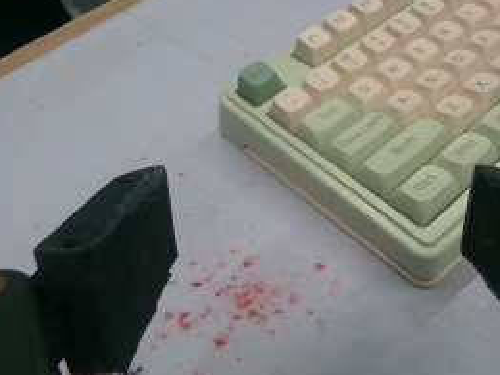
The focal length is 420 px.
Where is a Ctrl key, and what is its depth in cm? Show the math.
Pixel: (424, 195)
Opposite edges: (406, 214), (446, 173)
Size in pixels = √((446 - 406)² + (214 - 173)²) = 57 px
Actual size ≈ 2.2 cm
Depth = focal length · actual size / size in pixels = 420 · 2.2 / 57 = 16.2 cm
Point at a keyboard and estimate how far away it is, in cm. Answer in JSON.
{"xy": [443, 79], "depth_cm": 18.6}
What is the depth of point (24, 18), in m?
1.375
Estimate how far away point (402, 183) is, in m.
0.157
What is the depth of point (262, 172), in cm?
21.8
